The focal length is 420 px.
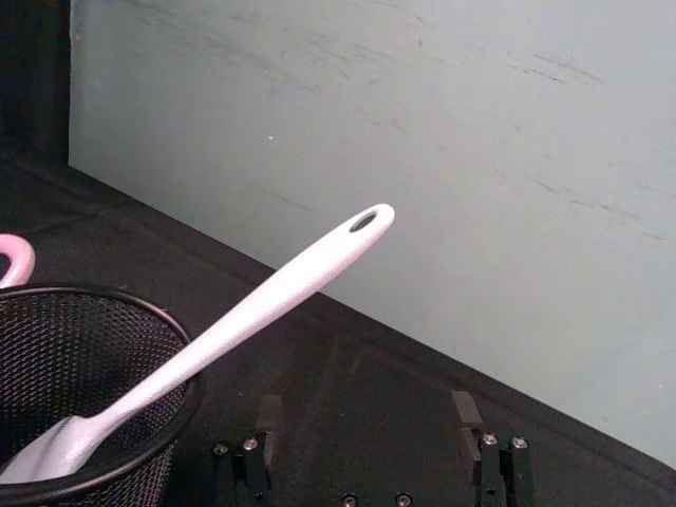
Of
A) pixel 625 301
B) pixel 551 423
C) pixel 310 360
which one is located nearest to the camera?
pixel 310 360

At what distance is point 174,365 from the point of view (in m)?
0.150

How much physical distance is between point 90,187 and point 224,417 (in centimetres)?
29.6

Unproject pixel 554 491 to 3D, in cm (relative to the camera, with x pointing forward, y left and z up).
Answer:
(30.5, -16.0, -17.6)

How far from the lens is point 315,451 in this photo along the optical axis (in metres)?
0.272

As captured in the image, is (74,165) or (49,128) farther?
(74,165)

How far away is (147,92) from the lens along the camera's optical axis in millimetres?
742

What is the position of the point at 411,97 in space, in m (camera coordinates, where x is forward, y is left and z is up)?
(0.610, -0.109, 0.230)

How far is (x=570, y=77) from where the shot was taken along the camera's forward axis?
0.542 meters

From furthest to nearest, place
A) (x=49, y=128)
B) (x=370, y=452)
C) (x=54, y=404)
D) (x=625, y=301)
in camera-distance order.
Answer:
(x=49, y=128) → (x=625, y=301) → (x=370, y=452) → (x=54, y=404)

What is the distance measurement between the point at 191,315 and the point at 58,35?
67.6 cm

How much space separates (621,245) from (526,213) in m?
0.138

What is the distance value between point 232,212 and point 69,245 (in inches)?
17.05

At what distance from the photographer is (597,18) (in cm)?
51.2

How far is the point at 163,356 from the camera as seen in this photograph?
180mm

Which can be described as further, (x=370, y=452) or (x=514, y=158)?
(x=514, y=158)

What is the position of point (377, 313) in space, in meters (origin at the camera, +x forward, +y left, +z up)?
(0.758, -0.073, -0.107)

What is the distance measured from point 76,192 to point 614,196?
66.7 cm

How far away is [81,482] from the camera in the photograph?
4.32 inches

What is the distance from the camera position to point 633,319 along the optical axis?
0.623 meters

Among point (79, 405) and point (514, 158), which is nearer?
point (79, 405)

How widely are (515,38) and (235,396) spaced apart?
0.555m

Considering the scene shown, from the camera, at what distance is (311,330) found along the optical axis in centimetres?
35.9
